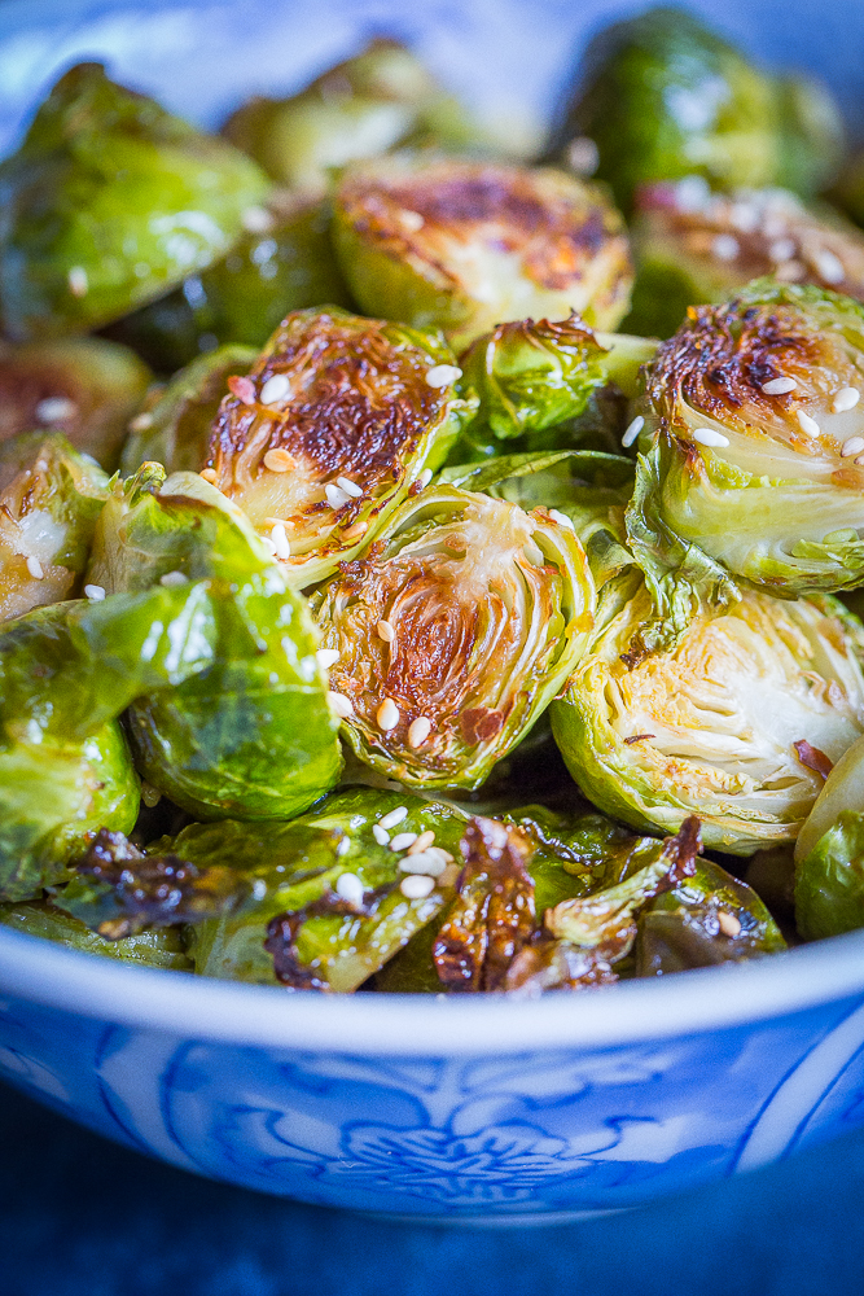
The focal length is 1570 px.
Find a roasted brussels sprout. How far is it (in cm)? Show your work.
Position in the image: (250, 669)
Edges: (152, 464), (279, 817)
Size in pixels = √((279 - 152)² + (817 - 464)²) = 375 px
Real size ≈ 3.5 cm
Depth = focal length × real size / size in pixels = 1570 × 3.5 / 375 = 14.7 cm
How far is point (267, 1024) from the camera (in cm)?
12.6
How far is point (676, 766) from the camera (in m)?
0.162
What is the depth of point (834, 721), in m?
0.166
